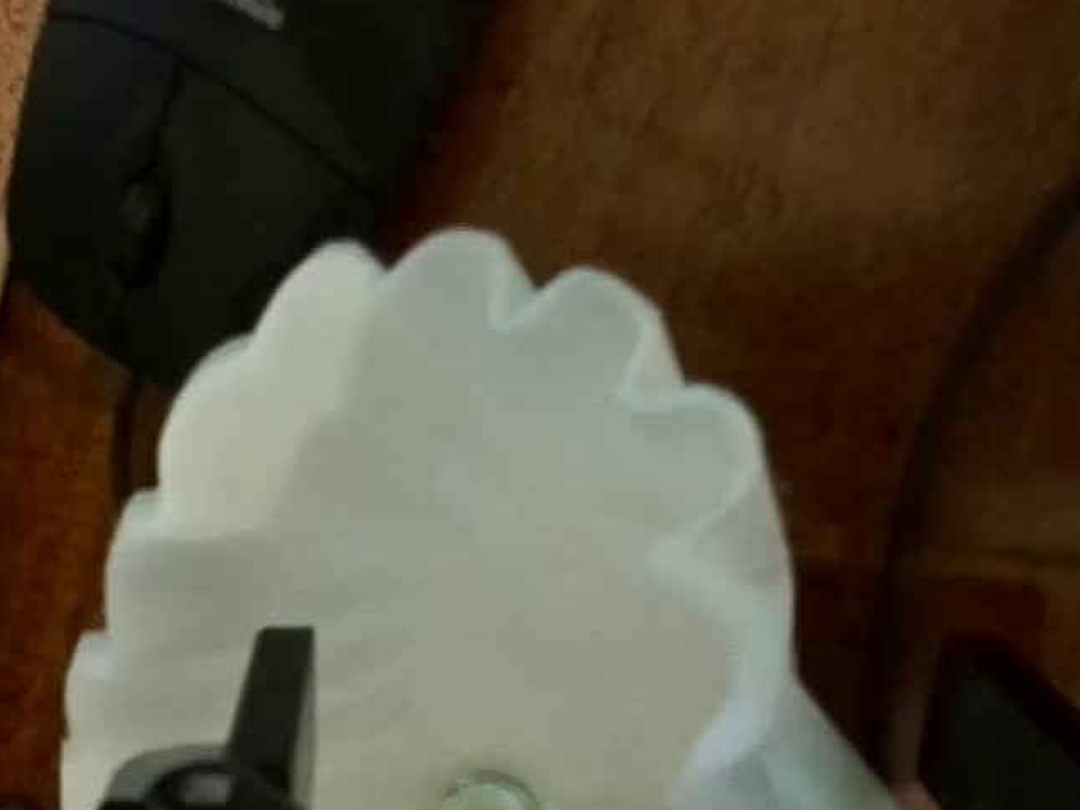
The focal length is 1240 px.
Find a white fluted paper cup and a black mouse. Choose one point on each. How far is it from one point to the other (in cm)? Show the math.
White fluted paper cup: pixel (459, 495), depth ~ 16.4 cm
Black mouse: pixel (206, 140), depth ~ 17.2 cm
Offset in the image plane ~ 6.1 cm
Depth offset = 17.2 - 16.4 = 0.8 cm
Total distance = sqrt(offset in the image plane**2 + depth offset**2) = sqrt(6.1**2 + 0.8**2) = 6.2 cm
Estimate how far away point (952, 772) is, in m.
0.15
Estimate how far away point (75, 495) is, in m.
0.22
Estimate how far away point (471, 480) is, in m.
0.16
